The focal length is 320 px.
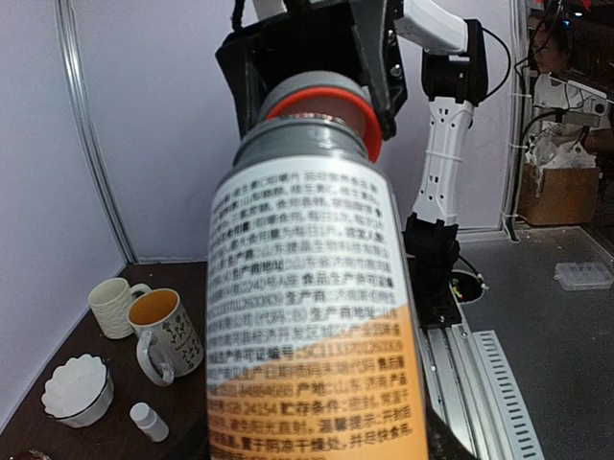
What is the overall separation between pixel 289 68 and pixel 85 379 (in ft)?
1.863

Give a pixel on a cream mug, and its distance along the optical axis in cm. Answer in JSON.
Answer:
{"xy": [114, 307], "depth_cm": 50.6}

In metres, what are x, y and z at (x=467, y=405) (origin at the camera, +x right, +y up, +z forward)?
(0.197, -0.216, 0.351)

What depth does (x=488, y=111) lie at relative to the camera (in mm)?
589

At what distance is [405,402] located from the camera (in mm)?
52

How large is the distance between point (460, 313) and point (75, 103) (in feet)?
3.233

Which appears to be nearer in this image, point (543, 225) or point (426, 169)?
point (426, 169)

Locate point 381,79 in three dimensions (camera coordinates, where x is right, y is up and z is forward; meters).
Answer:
(0.027, 0.065, 0.119)

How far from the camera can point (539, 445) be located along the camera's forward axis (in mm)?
271

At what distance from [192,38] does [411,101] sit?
1.593ft

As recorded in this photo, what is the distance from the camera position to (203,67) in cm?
59.9

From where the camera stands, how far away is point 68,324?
57.5cm

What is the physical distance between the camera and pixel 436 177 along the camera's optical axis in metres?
0.456

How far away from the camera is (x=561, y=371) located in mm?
351

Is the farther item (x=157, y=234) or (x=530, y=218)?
(x=157, y=234)

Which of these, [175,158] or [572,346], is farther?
[175,158]

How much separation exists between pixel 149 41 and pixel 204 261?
0.544 meters

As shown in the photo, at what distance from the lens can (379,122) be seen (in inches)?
4.55
